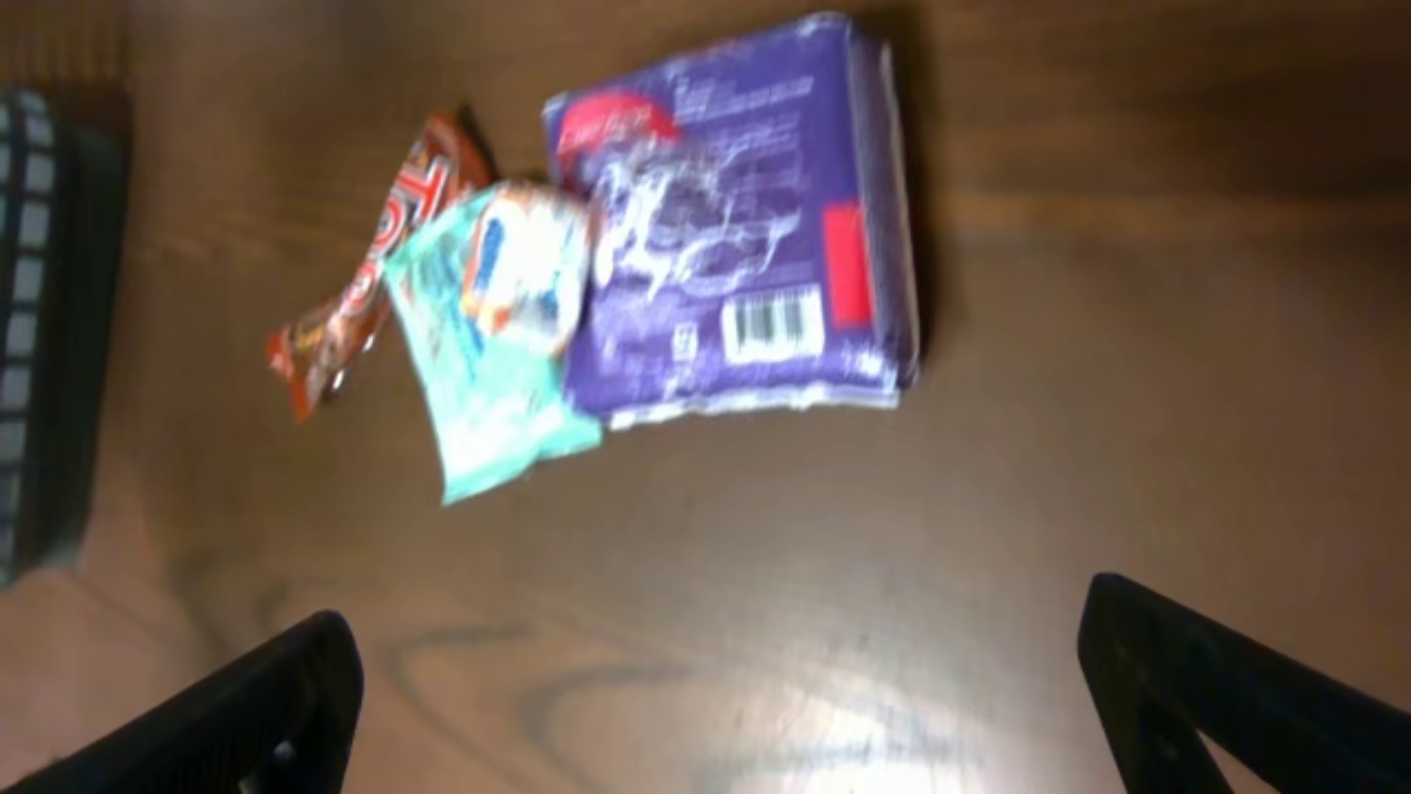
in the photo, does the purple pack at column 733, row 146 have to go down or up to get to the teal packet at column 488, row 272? down
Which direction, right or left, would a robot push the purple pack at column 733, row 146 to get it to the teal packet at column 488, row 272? left
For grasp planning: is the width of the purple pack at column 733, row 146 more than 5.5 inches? nope
